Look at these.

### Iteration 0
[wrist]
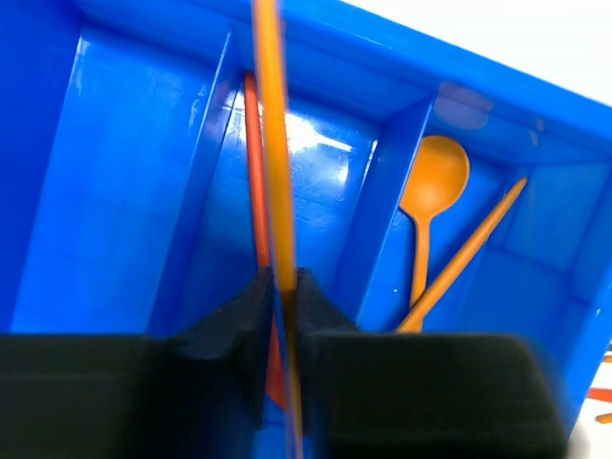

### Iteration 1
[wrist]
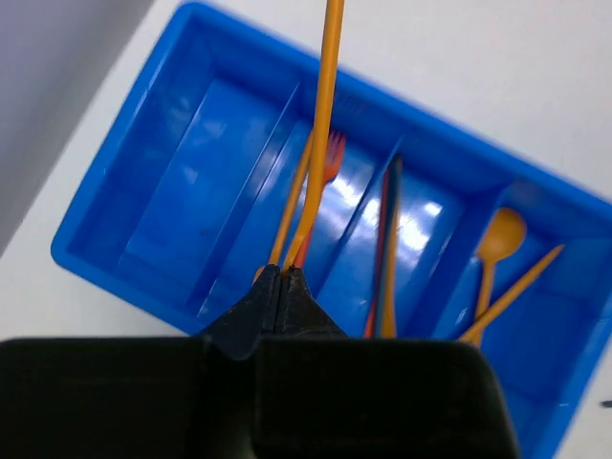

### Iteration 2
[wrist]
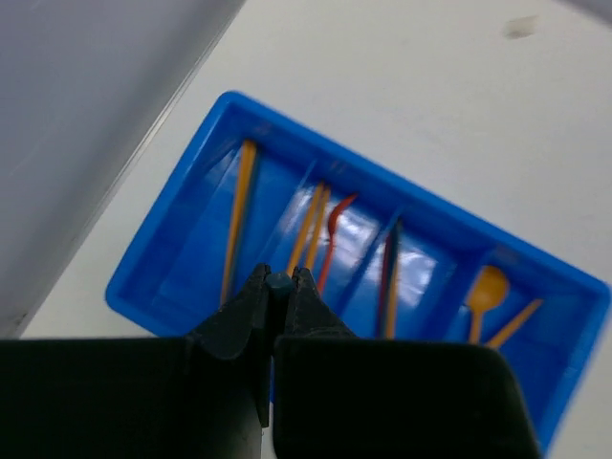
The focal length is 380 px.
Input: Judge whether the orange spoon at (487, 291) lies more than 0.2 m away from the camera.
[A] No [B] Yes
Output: [B] Yes
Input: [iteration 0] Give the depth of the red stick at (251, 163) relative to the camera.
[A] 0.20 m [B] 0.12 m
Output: [A] 0.20 m
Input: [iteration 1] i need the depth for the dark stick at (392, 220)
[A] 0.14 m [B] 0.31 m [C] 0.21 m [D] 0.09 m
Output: [B] 0.31 m
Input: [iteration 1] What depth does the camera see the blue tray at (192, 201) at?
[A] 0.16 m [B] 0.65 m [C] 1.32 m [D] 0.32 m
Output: [D] 0.32 m
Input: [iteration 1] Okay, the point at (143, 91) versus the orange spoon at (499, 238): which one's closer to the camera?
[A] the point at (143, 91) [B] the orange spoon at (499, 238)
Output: [A] the point at (143, 91)
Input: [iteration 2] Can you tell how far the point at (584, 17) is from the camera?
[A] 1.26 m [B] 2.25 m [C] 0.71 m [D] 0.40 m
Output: [D] 0.40 m
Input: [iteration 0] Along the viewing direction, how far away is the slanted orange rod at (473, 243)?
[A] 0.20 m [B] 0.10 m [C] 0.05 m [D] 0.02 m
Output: [A] 0.20 m
